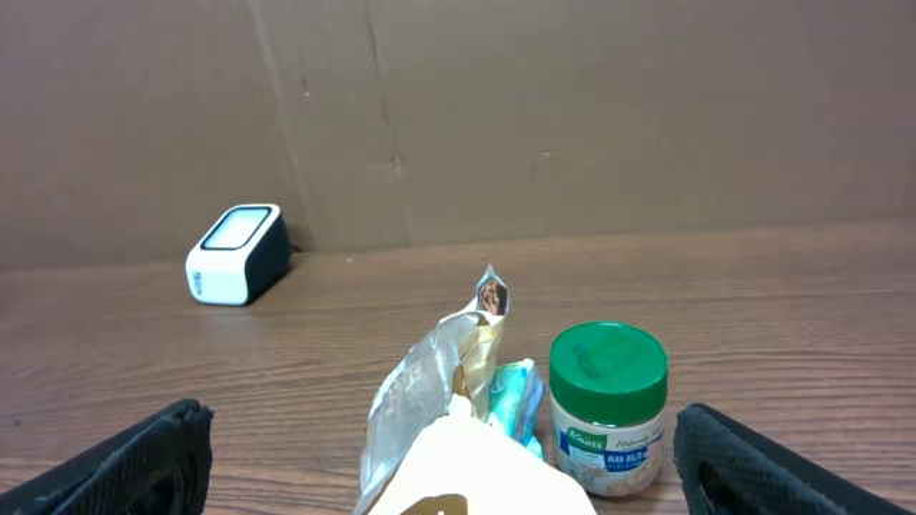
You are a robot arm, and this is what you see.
Based on this wrist cam shot, is the jar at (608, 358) left of where the TCP is now? True or false?
false
how far do I still have to push forward to be even with the jar
Report lengths in inches.
~5.6 inches
